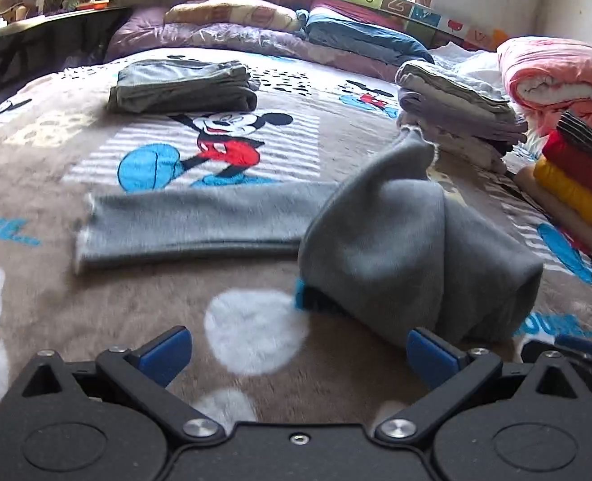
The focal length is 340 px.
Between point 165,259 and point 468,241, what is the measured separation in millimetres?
228

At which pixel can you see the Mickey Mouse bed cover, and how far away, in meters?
[51,322], 0.183 meters

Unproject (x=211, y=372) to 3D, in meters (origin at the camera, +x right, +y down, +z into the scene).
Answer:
(-0.052, 0.080, 0.189)

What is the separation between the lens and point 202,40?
111.4 cm

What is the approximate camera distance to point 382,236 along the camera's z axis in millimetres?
231

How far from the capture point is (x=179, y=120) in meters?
0.48

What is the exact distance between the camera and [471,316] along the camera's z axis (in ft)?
0.67

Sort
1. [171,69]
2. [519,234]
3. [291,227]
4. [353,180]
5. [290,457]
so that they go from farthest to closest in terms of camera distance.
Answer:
1. [171,69]
2. [519,234]
3. [291,227]
4. [353,180]
5. [290,457]

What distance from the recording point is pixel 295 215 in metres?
0.31

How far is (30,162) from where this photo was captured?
33.3 cm

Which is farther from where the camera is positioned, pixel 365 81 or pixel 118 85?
pixel 365 81

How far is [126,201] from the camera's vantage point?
274mm

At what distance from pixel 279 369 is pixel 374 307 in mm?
75

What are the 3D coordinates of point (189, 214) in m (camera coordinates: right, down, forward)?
(-0.093, -0.023, 0.283)

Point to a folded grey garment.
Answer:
(184, 87)

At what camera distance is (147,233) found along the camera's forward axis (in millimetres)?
255

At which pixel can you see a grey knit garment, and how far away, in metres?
(415, 250), 0.215 metres

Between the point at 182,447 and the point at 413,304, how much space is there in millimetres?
182

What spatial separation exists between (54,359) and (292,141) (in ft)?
1.44

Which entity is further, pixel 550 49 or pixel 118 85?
pixel 550 49
